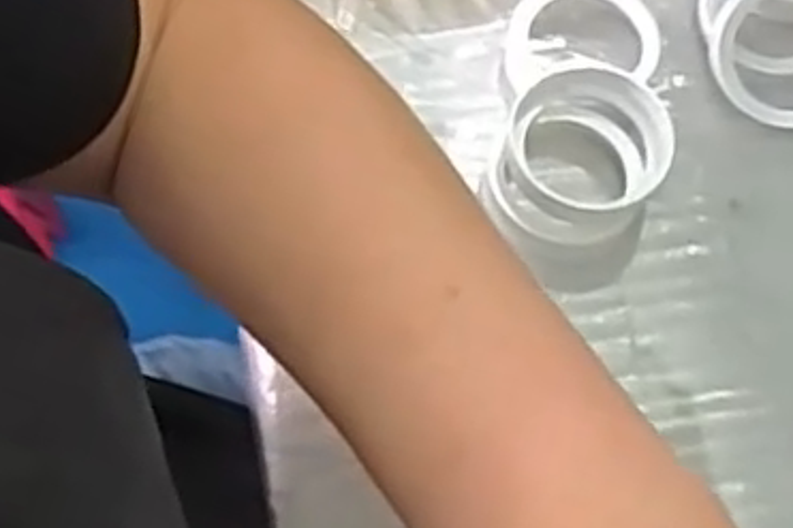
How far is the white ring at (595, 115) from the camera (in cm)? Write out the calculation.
Opposite edges: (507, 140), (675, 140)
True size: about 5.6 cm
Apparent size = 675 - 507 = 168 px
Focal length: about 1220 px
Distance from the camera = focal length * true size / apparent size = 1220 * 5.6 / 168 = 40.7 cm
